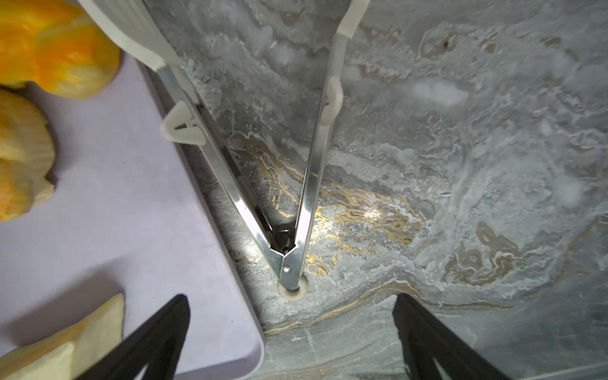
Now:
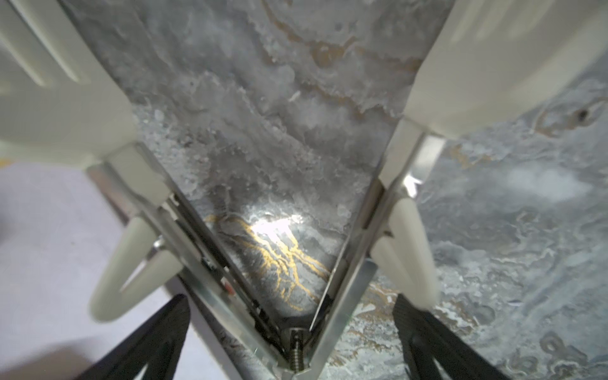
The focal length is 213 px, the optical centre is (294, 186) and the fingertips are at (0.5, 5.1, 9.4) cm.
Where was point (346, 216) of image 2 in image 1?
[313, 127]
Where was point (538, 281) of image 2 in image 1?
[457, 173]
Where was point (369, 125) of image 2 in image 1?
[320, 60]
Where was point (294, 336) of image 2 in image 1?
[284, 234]
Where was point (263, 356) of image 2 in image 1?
[260, 238]
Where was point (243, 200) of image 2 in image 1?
[244, 121]
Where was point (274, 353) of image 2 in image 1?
[268, 238]
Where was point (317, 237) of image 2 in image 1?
[295, 147]
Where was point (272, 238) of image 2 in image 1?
[264, 150]
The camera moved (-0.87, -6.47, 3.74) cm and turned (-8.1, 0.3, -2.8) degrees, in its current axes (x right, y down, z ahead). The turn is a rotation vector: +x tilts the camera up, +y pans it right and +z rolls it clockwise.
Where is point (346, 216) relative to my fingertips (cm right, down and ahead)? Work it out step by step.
Match in image 1: (313, 127)
Lens distortion: small
With the camera's turn undone = (313, 127) rotated by (8.1, -0.3, 2.8) degrees = (317, 94)
Disparity in y = 94 - 216 = -122 px
Pixels from centre = 94 - 186 = -92 px
Depth = (focal length * move down - pixels from centre * move ahead) / disparity = (213 * (-6.47) - (-92) * 3.74) / (-122) = (-1378.11 - (-344.08)) / (-122) = -1034.03 / (-122) = 8.5 cm
Right of the camera = (x - centre x) * depth / focal length = (346 - 294) * 8.5 / 213 = 2.1 cm
Down from the camera = (y - centre y) * depth / focal length = (216 - 186) * 8.5 / 213 = 1.2 cm
Offset = (right, down, depth) - fingertips = (2.1, 1.2, 8.5) - (0.5, 5.1, 9.4) = (1.6, -3.9, -0.9) cm
Is that point where the fingertips would close? no
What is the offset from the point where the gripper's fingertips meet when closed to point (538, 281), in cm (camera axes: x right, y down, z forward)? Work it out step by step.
Match in image 1: (457, 173)
Lens distortion: small
With the camera's turn undone = (457, 173) rotated by (8.1, -0.3, 2.8) degrees = (459, 151)
Disparity in y = 151 - 281 = -130 px
Pixels from centre = 151 - 186 = -35 px
Depth = (focal length * move down - pixels from centre * move ahead) / disparity = (213 * (-6.47) - (-35) * 3.74) / (-130) = (-1378.11 - (-130.9)) / (-130) = -1247.21 / (-130) = 9.6 cm
Right of the camera: about 11.1 cm
Down from the camera: about 4.1 cm
Offset = (right, down, depth) - fingertips = (11.1, 4.1, 9.6) - (0.5, 5.1, 9.4) = (10.6, -1.0, 0.2) cm
Is that point where the fingertips would close? no
